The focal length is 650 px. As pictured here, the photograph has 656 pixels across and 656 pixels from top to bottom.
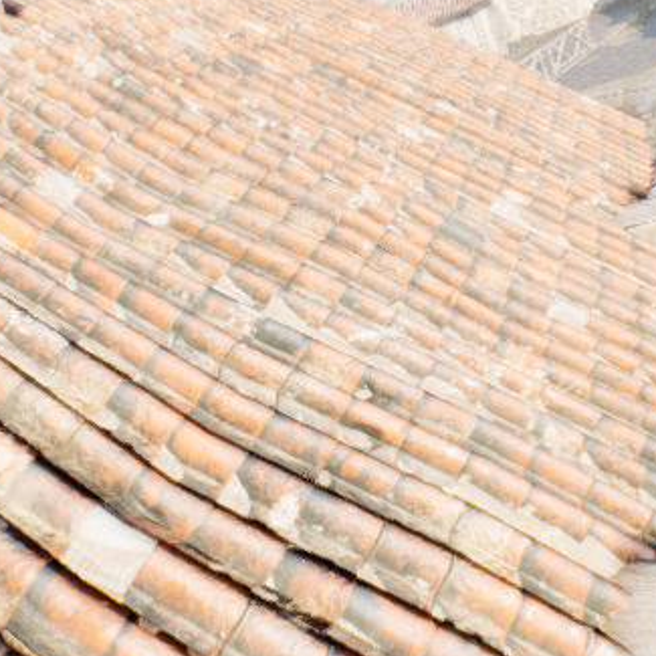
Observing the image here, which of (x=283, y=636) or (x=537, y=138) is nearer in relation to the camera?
(x=283, y=636)

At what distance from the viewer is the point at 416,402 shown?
7.83 ft

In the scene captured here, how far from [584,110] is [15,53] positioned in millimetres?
4870

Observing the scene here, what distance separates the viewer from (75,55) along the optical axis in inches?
135

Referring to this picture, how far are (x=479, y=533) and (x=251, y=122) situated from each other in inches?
101

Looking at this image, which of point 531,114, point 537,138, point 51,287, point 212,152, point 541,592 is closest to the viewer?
point 541,592

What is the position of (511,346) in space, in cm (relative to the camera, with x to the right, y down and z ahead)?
(78, 6, 278)

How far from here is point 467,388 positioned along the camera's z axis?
2526mm

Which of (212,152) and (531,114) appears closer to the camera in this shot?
(212,152)

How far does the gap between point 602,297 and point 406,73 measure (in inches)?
107

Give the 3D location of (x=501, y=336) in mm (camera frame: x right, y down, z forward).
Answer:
(775, 22, 2900)

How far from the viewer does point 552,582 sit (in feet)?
6.87

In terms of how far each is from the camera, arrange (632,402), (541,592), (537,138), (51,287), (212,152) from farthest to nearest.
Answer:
1. (537,138)
2. (212,152)
3. (632,402)
4. (51,287)
5. (541,592)

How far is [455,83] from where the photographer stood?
5195 mm

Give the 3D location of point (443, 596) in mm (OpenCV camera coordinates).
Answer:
(329, 754, 1944)

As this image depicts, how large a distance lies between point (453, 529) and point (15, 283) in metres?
1.66

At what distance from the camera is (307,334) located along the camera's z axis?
251 centimetres

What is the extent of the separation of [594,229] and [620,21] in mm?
29158

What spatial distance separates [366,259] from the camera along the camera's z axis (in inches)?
118

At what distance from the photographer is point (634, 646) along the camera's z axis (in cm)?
198

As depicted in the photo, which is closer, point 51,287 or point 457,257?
point 51,287

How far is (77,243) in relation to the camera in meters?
2.44

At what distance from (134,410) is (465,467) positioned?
1098mm
